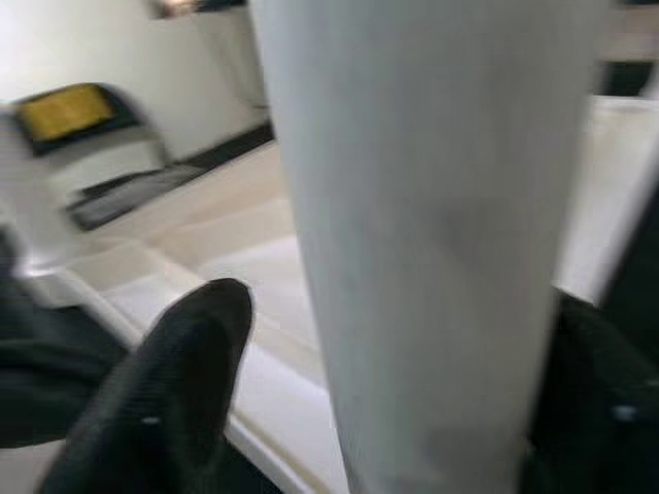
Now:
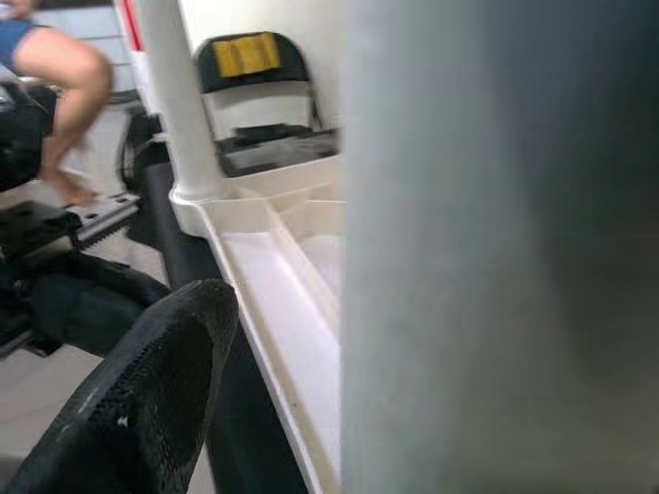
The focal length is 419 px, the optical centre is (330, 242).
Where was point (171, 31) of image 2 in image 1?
out of view
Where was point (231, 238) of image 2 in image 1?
[113, 293]
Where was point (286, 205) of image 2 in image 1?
[164, 239]
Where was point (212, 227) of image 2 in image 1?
[90, 287]
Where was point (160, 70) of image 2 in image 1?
out of view
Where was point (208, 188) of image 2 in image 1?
[67, 250]
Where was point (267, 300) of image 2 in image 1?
hidden
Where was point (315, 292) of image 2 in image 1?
hidden
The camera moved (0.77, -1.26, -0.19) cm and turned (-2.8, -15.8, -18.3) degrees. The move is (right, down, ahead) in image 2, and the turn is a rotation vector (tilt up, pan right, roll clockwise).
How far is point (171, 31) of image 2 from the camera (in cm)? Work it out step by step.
In image 1: out of view, so can't triangulate
Depth by eye ≈ 31.7 cm
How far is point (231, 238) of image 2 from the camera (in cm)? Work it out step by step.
In image 1: (113, 293)
Lens distortion: small
Without the rotation = (113, 293) rotated by (2.8, 15.8, 18.3) degrees = (241, 222)
Parallax in y = 222 - 238 = -16 px
Pixels from centre = 222 - 242 = -20 px
Depth = (focal length * move down - pixels from centre * move ahead) / parallax = (419 * (-1.26) - (-20) * (-0.19)) / (-16) = (-527.94 - 3.8) / (-16) = -531.74 / (-16) = 33.2 cm
